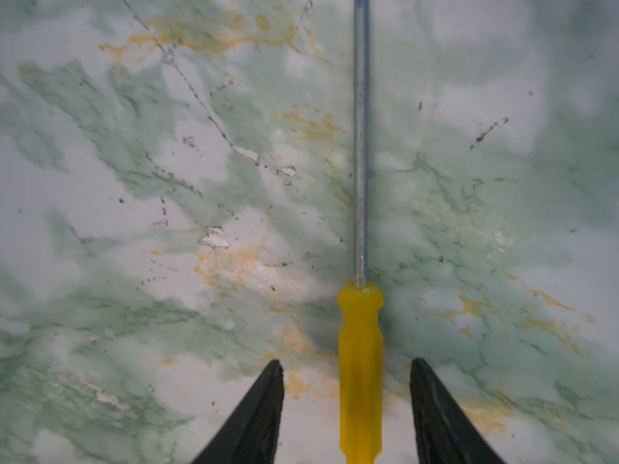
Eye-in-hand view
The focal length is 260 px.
* **measured depth of the spot at pixel (338, 335):** 113 millimetres
* **the spot at pixel (176, 434)-the spot at pixel (233, 299) closer to camera:** The spot at pixel (233, 299)
* **the spot at pixel (176, 434) to the spot at pixel (79, 111) dist:** 148 millimetres
* **lens-to-spot at pixel (79, 111) distance:** 115 millimetres
* **direct distance the spot at pixel (349, 174)–the spot at pixel (363, 355):** 65 millimetres
* **Euclidean the spot at pixel (95, 303)–the spot at pixel (338, 335):** 116 millimetres
